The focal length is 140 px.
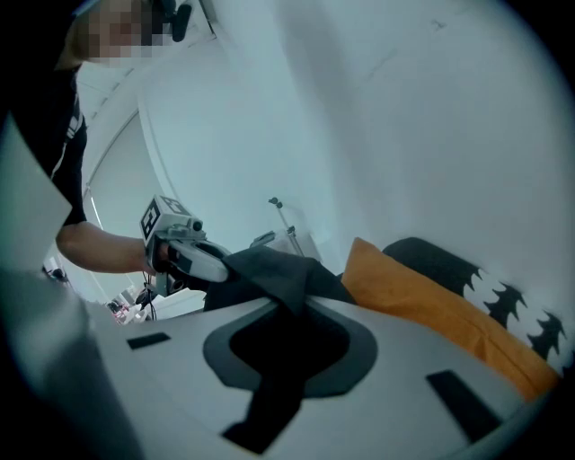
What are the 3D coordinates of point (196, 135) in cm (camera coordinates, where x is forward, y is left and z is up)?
(80.0, 74.1, 70.6)

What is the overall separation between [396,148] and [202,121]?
4.107 feet

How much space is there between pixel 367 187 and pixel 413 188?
14.1 cm

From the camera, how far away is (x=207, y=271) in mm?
157

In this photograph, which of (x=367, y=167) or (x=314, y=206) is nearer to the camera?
(x=367, y=167)

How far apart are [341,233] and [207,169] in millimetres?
1029

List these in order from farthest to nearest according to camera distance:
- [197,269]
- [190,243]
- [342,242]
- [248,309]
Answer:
[342,242] > [190,243] > [197,269] > [248,309]

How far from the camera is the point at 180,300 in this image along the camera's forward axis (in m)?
1.24

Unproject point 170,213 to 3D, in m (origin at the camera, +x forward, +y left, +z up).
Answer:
(0.182, 0.204, 0.023)

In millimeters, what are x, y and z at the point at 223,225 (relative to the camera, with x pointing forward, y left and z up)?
(1017, 554, 16)

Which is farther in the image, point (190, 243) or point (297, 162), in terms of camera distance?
point (297, 162)

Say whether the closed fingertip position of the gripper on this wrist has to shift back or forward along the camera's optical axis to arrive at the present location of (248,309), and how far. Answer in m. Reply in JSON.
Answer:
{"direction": "back", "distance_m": 0.028}

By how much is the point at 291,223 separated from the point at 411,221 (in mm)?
888

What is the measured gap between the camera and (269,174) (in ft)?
3.12

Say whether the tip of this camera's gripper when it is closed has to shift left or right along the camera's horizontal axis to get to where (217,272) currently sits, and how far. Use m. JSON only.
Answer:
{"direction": "left", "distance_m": 0.088}

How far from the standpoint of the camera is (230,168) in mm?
908

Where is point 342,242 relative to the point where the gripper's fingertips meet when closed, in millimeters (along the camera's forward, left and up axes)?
(635, -289, -32)

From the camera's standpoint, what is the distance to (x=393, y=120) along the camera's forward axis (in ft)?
0.50

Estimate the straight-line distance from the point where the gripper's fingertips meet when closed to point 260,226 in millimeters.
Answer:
981

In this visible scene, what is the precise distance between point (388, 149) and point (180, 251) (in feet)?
1.24

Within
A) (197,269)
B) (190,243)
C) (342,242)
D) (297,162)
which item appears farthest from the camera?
(297,162)

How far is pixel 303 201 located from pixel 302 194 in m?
0.05

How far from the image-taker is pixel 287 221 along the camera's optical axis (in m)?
1.06

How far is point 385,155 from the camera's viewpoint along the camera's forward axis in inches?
8.28

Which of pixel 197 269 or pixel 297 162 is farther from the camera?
pixel 297 162

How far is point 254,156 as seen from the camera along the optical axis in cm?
90.3

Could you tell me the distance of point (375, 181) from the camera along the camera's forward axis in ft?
0.90
